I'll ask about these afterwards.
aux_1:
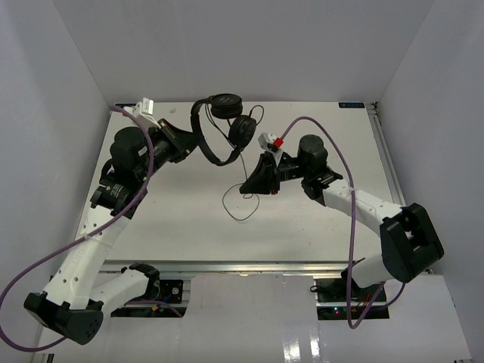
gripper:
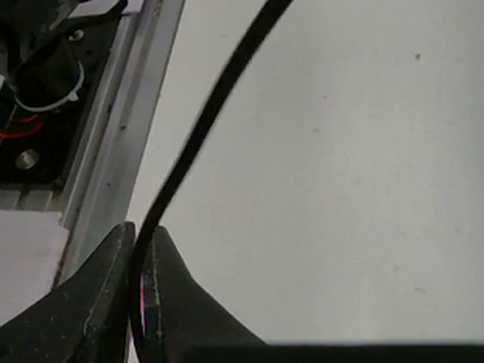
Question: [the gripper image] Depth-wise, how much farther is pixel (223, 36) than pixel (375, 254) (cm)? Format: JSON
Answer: {"answer_cm": 14.6}

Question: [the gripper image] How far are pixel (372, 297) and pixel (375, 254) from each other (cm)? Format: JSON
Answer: {"answer_cm": 2.9}

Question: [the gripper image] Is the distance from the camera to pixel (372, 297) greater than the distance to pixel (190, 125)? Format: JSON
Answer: {"answer": false}

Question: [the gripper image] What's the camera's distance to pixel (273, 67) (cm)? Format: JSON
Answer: {"answer_cm": 51.5}

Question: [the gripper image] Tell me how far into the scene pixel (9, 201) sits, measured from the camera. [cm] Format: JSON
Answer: {"answer_cm": 47.8}

